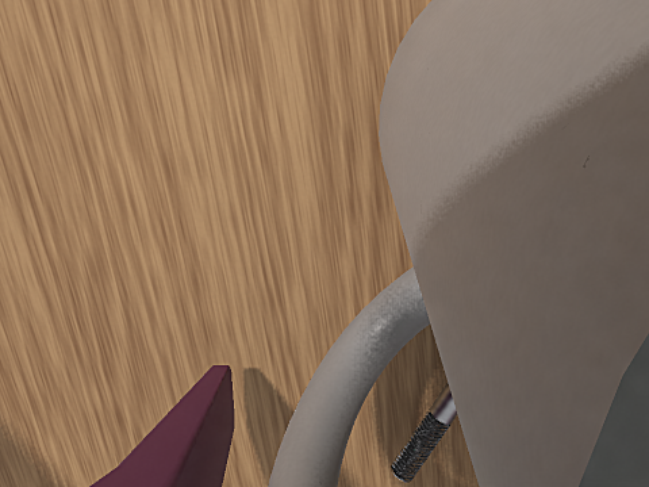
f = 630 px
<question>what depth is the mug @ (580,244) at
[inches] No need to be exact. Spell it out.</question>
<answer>One inch.</answer>
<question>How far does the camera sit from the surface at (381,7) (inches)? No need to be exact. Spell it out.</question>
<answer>Five inches.</answer>
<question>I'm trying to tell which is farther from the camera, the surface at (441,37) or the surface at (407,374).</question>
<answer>The surface at (407,374).</answer>
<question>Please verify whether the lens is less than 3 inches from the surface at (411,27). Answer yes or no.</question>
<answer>No.</answer>
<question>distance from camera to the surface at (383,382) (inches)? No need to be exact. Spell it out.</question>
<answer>Six inches.</answer>
